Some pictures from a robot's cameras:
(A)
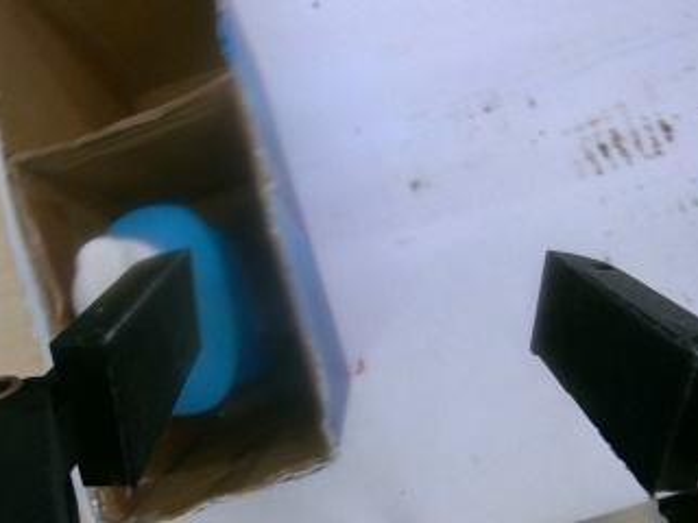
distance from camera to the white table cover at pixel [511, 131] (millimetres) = 344
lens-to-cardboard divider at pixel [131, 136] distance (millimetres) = 188
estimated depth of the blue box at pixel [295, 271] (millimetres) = 194
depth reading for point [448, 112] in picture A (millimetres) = 345
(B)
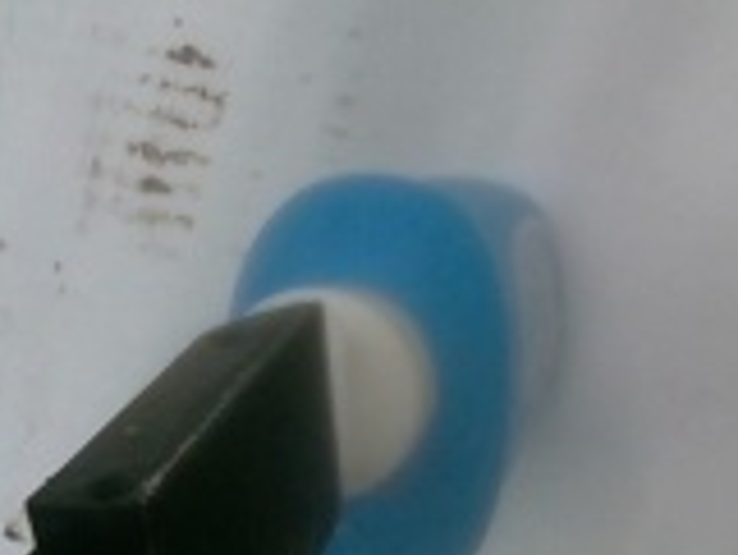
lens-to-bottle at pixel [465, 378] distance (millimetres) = 168
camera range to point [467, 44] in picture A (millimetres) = 348
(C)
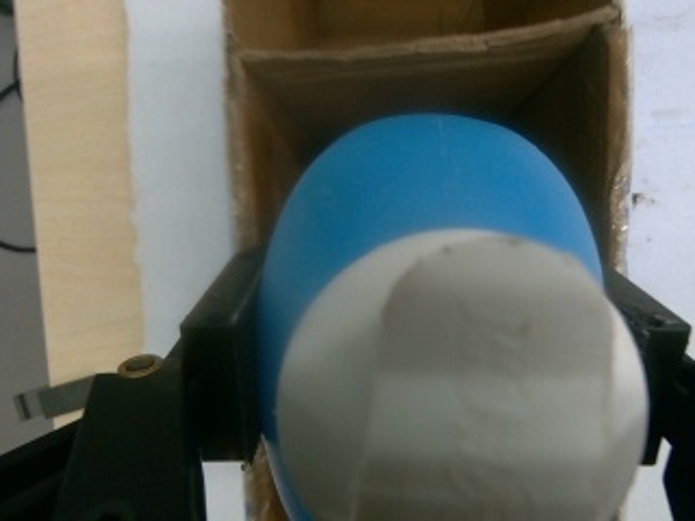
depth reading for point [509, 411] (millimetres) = 54
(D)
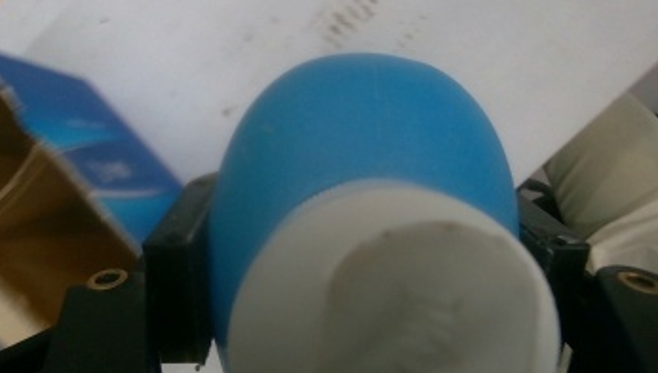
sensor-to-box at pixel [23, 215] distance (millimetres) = 301
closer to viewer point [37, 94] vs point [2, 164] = point [37, 94]
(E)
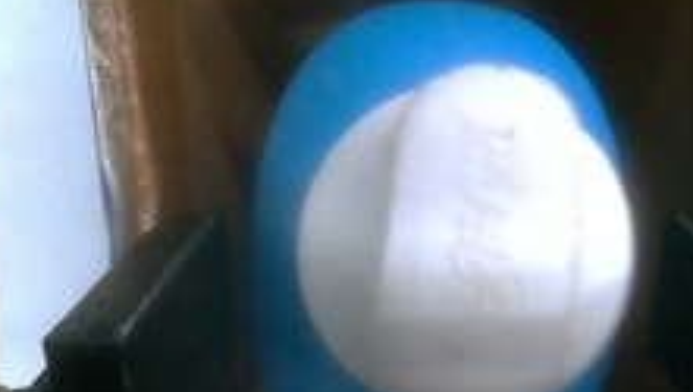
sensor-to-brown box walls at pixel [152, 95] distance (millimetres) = 104
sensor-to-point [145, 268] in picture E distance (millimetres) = 78
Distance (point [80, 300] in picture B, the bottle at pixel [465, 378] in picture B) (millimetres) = 231
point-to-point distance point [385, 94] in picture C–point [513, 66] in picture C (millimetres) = 39
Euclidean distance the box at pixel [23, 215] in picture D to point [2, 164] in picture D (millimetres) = 94
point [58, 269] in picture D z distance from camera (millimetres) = 320
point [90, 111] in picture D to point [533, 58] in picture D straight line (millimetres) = 418
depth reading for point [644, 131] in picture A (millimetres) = 343
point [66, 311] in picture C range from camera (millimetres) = 318
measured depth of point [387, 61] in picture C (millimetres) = 123
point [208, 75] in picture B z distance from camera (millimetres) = 353
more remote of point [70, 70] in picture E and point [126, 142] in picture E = point [70, 70] in picture E
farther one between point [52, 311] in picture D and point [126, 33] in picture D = point [126, 33] in picture D
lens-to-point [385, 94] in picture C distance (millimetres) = 147
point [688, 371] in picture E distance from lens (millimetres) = 86
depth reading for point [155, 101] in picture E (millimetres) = 105
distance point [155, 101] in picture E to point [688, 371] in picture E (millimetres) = 85
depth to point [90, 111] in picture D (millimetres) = 355
